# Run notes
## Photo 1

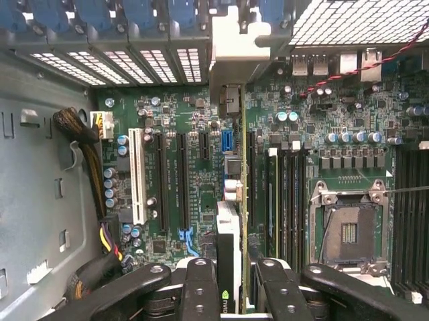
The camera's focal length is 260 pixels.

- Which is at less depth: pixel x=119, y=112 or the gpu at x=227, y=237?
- The gpu at x=227, y=237 is in front.
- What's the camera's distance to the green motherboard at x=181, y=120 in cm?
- 24.2 centimeters from the camera.
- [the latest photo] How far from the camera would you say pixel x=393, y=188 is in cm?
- The camera is 25.0 centimeters from pixel x=393, y=188.
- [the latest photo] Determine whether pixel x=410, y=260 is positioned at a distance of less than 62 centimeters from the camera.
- yes
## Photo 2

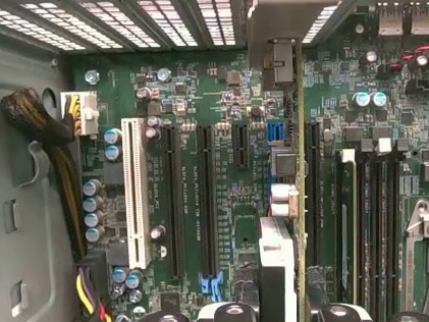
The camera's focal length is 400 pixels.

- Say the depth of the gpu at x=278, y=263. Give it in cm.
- Maybe 12.5 centimeters.
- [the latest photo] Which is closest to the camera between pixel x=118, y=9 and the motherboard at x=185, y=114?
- Looks like pixel x=118, y=9.
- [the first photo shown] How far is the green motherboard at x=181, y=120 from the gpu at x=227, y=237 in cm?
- Straight line: 14.4 centimeters.
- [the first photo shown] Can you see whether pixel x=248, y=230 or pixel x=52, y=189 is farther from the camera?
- It's pixel x=248, y=230.
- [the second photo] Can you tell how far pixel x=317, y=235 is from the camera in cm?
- Approximately 23.4 centimeters.
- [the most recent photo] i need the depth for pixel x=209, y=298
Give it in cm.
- 24.6 centimeters.
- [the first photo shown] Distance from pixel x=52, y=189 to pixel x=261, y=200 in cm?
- About 17.1 centimeters, straight-line.
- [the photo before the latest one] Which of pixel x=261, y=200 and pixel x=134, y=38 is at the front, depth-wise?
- Pixel x=134, y=38 is the nearer one.
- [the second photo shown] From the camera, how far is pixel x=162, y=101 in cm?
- Roughly 23.8 centimeters from the viewpoint.
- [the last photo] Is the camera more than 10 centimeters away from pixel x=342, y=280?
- yes
